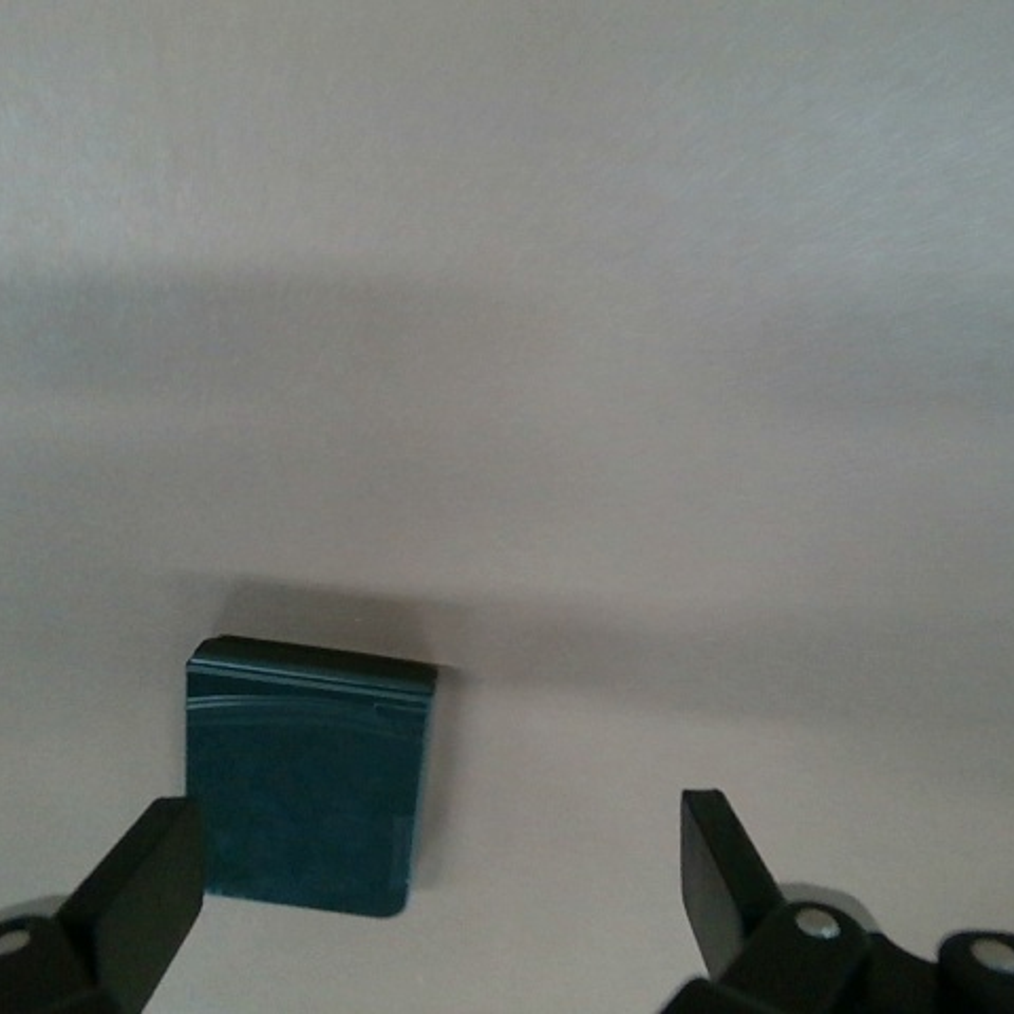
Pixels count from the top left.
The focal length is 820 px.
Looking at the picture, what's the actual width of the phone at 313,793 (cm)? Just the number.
7.0

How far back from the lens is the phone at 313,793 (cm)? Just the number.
24.4

